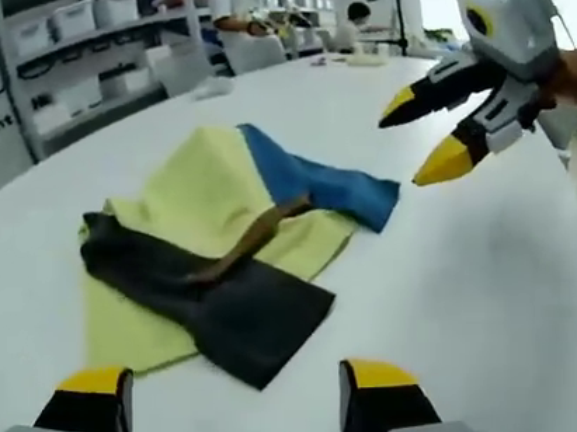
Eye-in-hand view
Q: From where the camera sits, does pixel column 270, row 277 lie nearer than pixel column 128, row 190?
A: Yes.
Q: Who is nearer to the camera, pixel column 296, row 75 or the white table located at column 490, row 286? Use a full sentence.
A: Of pixel column 296, row 75 and the white table located at column 490, row 286, the shallower in depth is the white table located at column 490, row 286.
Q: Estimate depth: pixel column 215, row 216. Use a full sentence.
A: The camera is separated from pixel column 215, row 216 by 0.285m.
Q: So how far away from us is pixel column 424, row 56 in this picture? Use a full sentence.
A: Pixel column 424, row 56 has a depth from the camera of 2.582m.
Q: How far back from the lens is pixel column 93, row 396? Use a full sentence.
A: The estimated depth of pixel column 93, row 396 from the camera is 0.066m.
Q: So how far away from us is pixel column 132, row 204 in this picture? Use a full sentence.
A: Measured from the camera, pixel column 132, row 204 is 0.268m away.
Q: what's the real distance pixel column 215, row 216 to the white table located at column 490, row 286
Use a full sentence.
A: The actual distance between pixel column 215, row 216 and the white table located at column 490, row 286 is close to 0.260m.
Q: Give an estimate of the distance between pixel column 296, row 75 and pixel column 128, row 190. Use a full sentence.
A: The straight-line distance between pixel column 296, row 75 and pixel column 128, row 190 is 0.879m.
